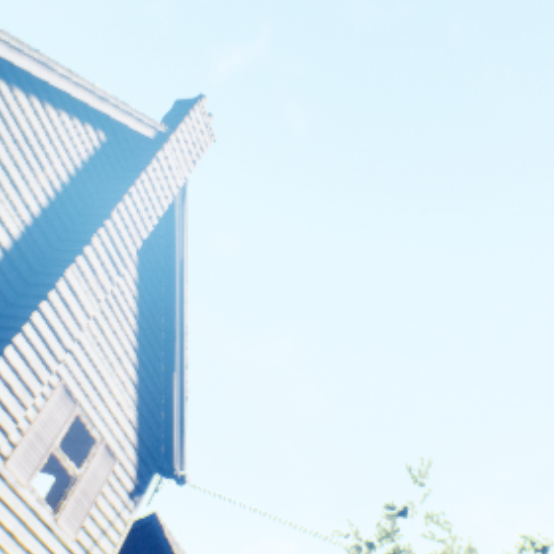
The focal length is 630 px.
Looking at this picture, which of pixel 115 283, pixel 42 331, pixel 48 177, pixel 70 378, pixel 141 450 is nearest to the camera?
pixel 42 331

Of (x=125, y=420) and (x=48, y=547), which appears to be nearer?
(x=48, y=547)

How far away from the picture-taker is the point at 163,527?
93.0 ft

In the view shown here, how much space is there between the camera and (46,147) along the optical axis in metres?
9.80

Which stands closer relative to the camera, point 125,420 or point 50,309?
point 50,309

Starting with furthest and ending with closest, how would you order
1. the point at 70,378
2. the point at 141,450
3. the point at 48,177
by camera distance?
the point at 141,450, the point at 70,378, the point at 48,177

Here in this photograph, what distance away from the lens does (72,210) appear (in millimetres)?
10456

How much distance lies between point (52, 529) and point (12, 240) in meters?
4.94

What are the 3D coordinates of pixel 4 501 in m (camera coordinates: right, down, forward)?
(-4.22, 3.41, 9.51)

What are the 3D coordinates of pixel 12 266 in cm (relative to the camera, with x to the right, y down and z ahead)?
(-409, -18, 932)

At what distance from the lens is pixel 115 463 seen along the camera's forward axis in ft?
39.3

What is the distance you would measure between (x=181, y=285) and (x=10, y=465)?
491cm

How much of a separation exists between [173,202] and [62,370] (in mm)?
4113

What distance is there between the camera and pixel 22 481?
9.78 meters

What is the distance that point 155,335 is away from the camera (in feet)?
42.7

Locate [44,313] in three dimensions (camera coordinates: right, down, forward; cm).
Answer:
(-353, 53, 920)

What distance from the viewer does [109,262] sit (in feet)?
34.6

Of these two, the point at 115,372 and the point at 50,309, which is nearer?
the point at 50,309

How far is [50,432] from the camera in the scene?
33.8 ft

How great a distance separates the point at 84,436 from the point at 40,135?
6919mm

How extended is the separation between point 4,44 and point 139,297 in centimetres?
556

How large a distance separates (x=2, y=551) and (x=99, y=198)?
5.85m

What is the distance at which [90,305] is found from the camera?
1015 centimetres
